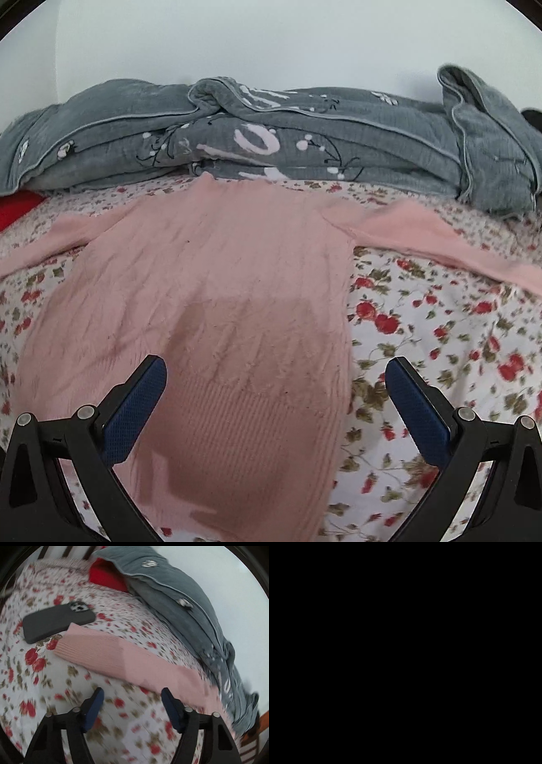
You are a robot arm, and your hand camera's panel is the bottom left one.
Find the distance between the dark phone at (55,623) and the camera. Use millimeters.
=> The estimated depth of the dark phone at (55,623) from the camera is 120 mm.
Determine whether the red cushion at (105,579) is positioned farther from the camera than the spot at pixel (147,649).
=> Yes
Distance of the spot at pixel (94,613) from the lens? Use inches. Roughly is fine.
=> Looking through the camera, the spot at pixel (94,613) is about 7 in away.
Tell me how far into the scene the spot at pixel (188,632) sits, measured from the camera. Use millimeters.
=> The depth of the spot at pixel (188,632) is 387 mm.
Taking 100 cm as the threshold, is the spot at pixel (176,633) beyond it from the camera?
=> No
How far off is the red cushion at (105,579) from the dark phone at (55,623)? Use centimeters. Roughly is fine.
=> Straight-line distance, the dark phone at (55,623) to the red cushion at (105,579): 38 cm.
